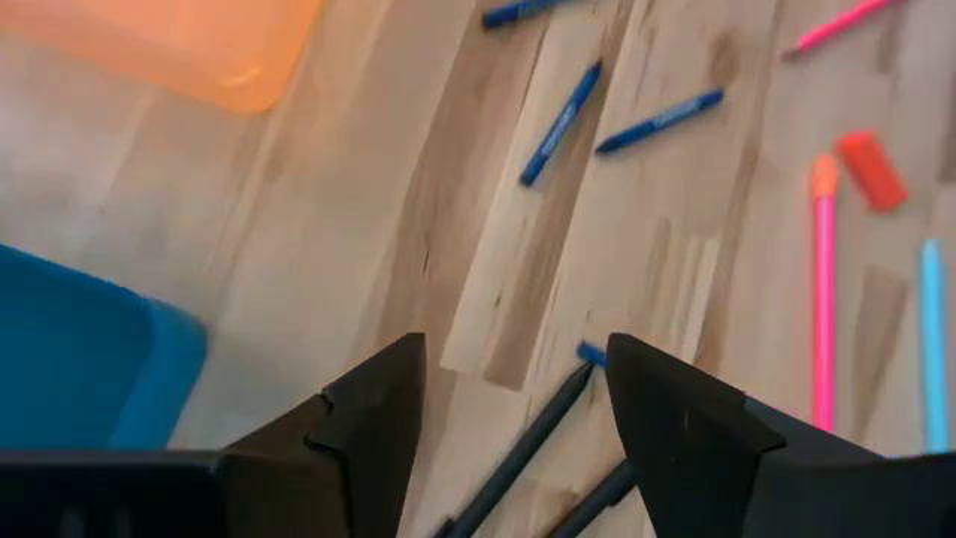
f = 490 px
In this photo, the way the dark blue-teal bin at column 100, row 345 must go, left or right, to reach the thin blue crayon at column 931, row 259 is right.
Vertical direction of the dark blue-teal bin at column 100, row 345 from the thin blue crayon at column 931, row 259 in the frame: down
